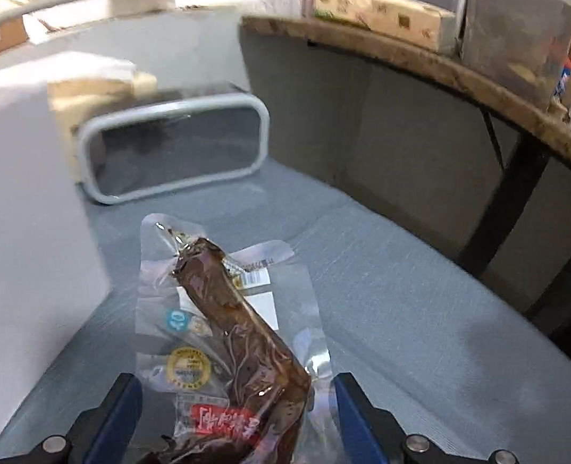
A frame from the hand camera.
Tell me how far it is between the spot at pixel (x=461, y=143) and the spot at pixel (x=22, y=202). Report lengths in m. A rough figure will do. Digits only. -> 1.20
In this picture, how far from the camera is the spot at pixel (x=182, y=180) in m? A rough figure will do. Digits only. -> 0.24
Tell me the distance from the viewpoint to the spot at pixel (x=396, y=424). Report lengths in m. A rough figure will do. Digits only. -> 0.08
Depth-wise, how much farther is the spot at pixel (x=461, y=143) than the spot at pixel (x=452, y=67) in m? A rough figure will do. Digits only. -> 0.64
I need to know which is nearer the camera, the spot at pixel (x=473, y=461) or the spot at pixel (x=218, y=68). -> spot at pixel (x=473, y=461)
